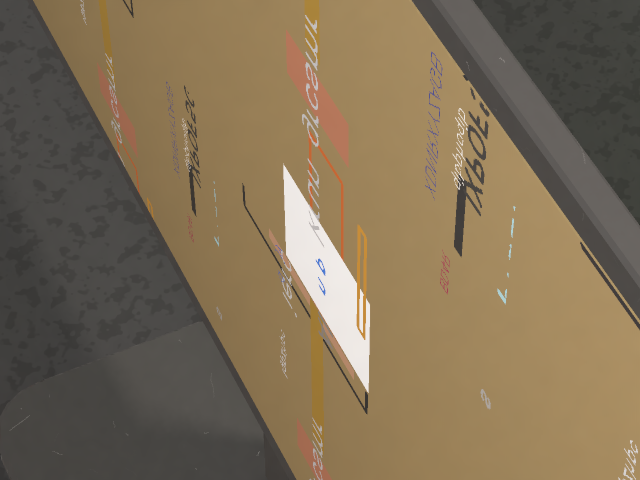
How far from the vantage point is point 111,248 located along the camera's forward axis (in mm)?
909

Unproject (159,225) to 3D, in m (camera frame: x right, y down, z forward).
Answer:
(-0.061, -0.006, 0.796)

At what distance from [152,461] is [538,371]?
1.261 ft

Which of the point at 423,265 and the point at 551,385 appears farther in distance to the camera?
the point at 423,265

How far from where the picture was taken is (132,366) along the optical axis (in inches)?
33.72

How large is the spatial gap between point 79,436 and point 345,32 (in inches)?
14.37

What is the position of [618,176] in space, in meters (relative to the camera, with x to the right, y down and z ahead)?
(0.133, -0.028, 0.933)

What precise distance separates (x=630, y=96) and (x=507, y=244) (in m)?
0.522

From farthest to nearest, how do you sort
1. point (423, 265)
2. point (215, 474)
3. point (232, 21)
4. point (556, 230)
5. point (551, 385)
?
point (215, 474) > point (232, 21) > point (423, 265) > point (551, 385) > point (556, 230)

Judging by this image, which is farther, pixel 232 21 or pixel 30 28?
pixel 30 28

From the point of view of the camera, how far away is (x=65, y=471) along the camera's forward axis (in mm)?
825

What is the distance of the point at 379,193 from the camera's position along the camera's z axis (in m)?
0.528

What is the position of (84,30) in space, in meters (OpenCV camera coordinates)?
(-0.090, -0.080, 0.801)

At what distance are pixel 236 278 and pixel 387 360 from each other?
144 millimetres

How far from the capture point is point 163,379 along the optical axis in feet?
2.797

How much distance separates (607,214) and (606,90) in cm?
56.5

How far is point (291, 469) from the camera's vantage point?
730 mm

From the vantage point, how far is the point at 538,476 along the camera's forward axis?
49.0 centimetres

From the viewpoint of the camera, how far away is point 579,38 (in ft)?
3.239

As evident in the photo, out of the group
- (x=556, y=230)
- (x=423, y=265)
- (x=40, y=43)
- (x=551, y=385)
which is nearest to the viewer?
(x=556, y=230)

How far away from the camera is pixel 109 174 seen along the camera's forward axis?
93.6 cm
